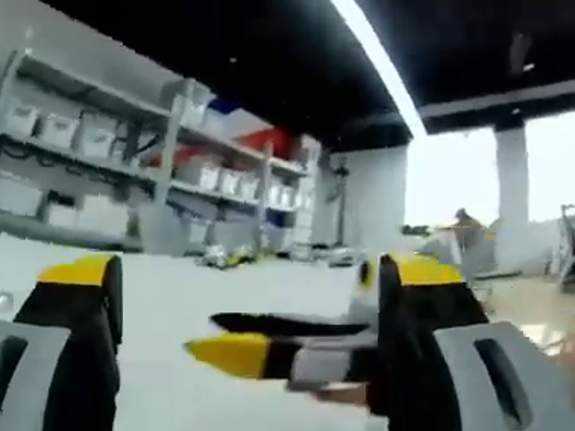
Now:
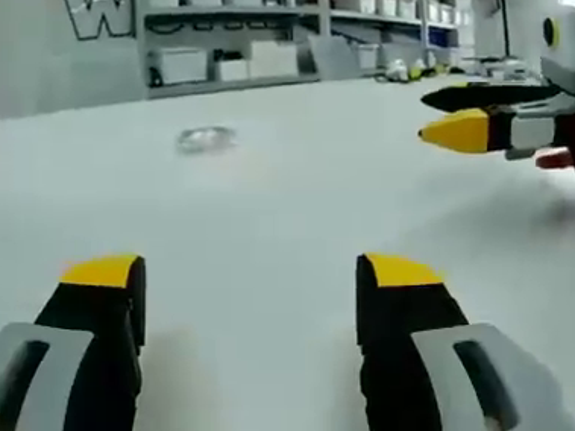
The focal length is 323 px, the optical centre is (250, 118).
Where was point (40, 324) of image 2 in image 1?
on the gripper
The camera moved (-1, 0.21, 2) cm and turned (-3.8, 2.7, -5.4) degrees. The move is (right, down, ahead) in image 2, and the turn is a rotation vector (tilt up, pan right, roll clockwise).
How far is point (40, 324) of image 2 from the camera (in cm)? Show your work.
In image 1: it moves with the camera, so can't triangulate
Depth: about 5.8 cm
